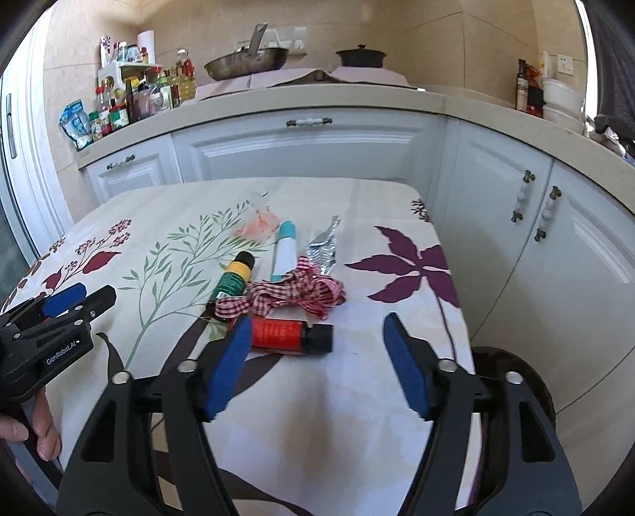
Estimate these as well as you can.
which of pixel (x=155, y=372) and pixel (x=504, y=228) does the camera see from farther away -> Pixel (x=504, y=228)
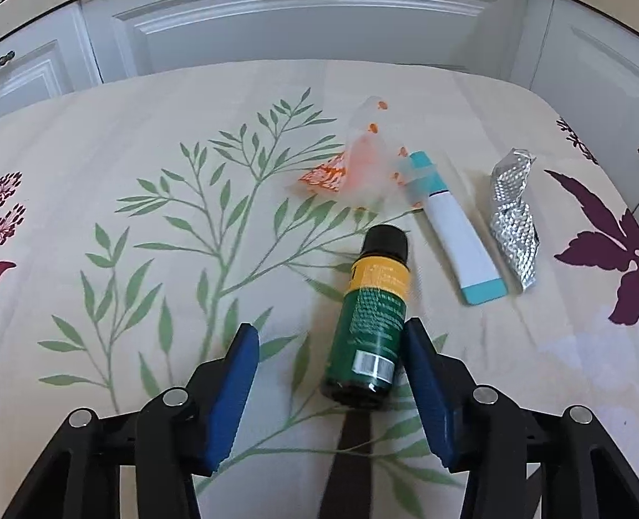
which of pixel (x=57, y=331) and pixel (x=135, y=177) does the camera see from farther away -> Pixel (x=135, y=177)
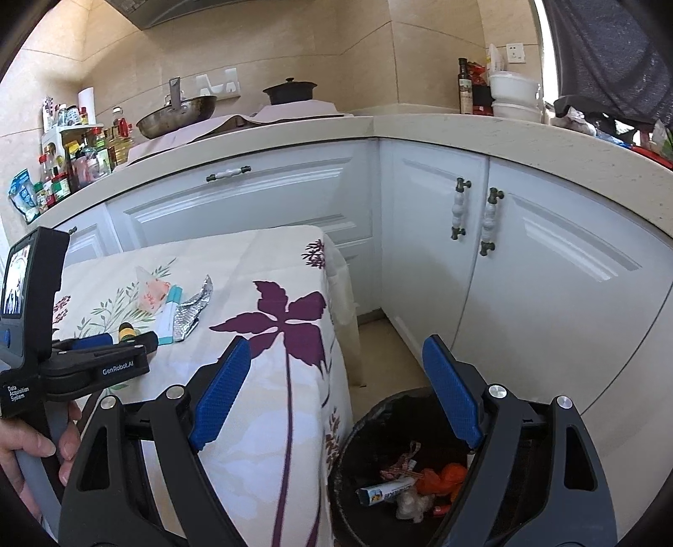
which of pixel (x=491, y=298) and pixel (x=385, y=168) does the camera see from farther away -> Pixel (x=385, y=168)
